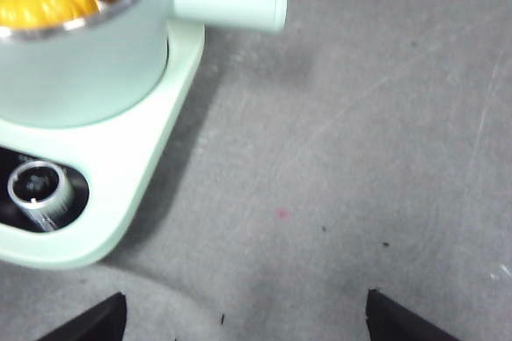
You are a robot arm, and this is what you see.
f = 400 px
**Question:** How far are the pincers' tips from the yellow pumpkin? A rough figure will do.
**Answer:** Around 249 millimeters.

